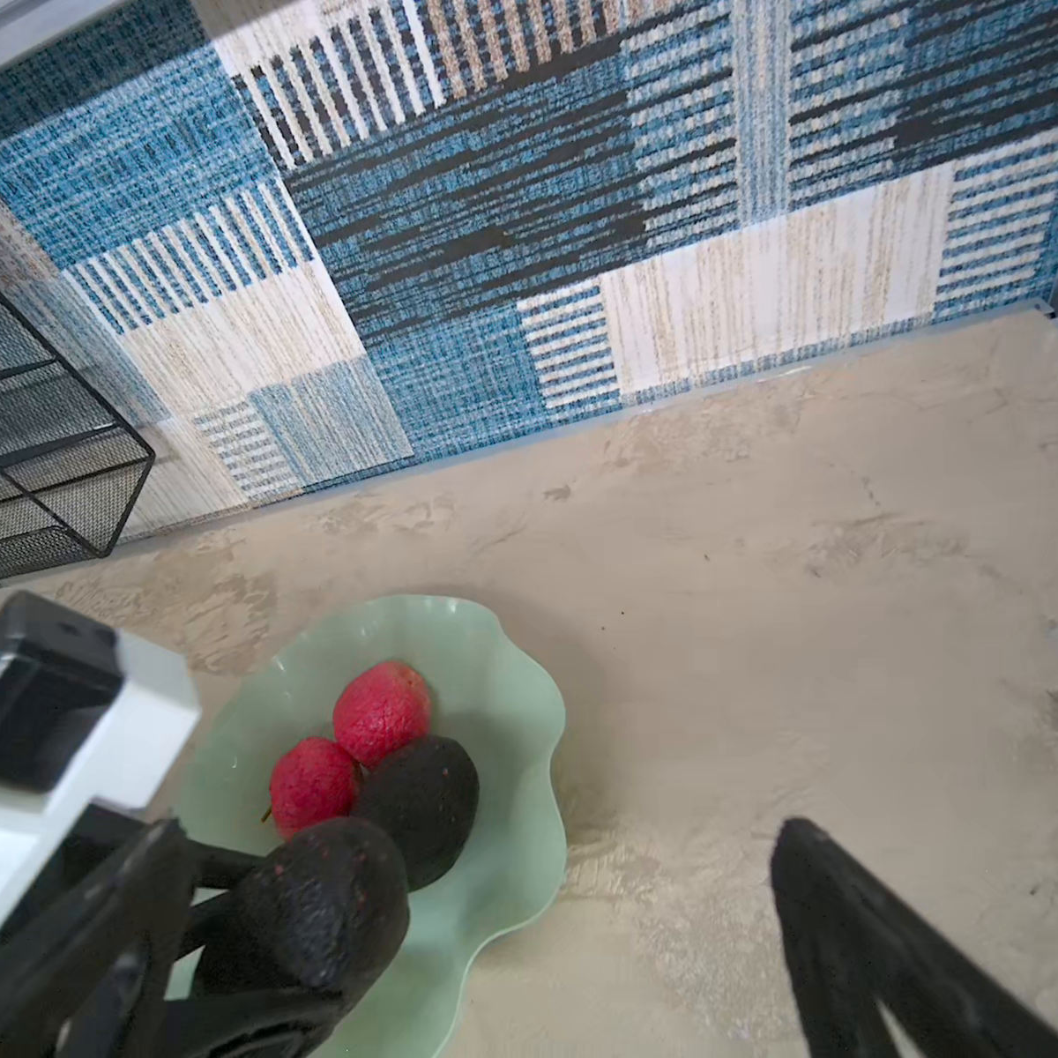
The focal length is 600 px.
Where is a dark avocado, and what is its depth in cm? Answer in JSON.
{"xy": [311, 920], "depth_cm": 19.2}
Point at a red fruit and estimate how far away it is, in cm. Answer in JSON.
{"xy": [382, 714], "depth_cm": 34.4}
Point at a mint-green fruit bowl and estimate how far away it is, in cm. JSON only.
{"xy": [500, 711], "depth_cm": 34.1}
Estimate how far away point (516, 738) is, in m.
0.328
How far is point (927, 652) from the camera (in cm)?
31.9
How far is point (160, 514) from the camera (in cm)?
67.8
